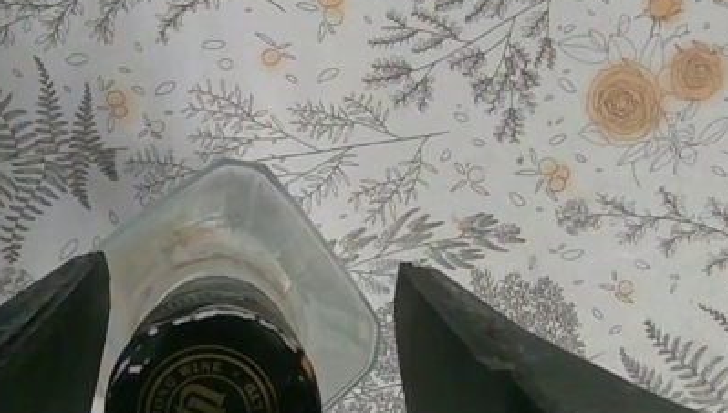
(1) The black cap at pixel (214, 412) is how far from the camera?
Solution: The camera is 9.9 centimeters from the black cap at pixel (214, 412).
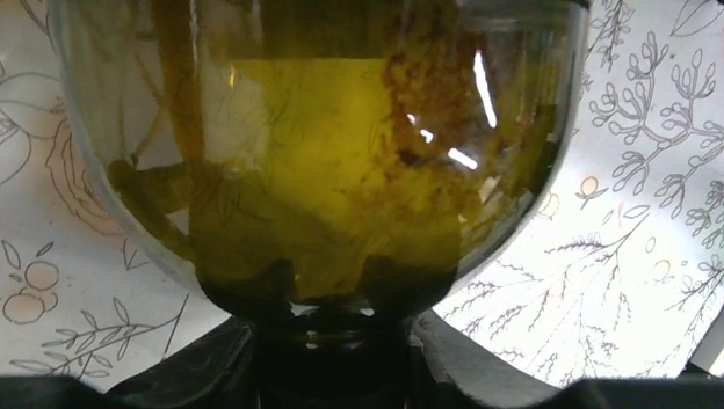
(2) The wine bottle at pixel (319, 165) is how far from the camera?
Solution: The camera is 7.2 centimeters from the wine bottle at pixel (319, 165).
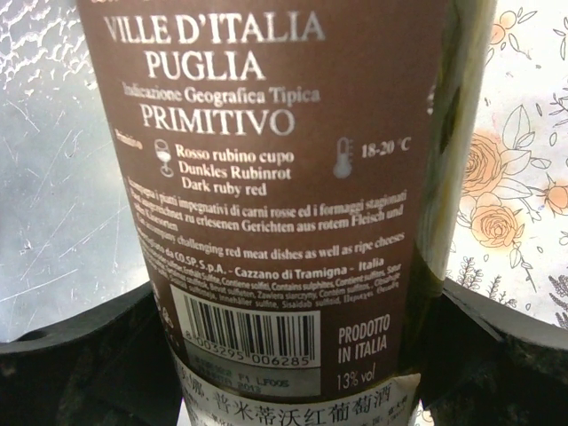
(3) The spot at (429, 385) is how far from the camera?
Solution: The camera is 10.5 centimeters from the spot at (429, 385).
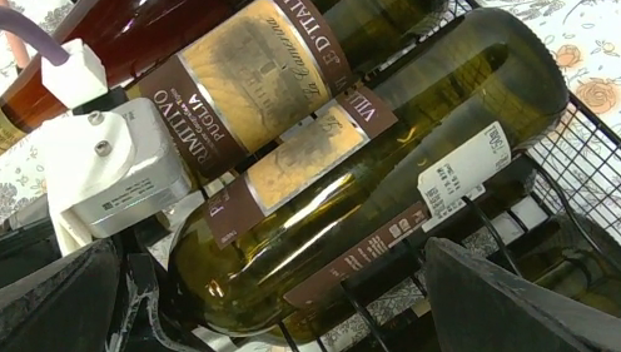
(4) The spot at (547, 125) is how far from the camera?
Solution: The camera is 26.6 centimeters from the spot at (547, 125).
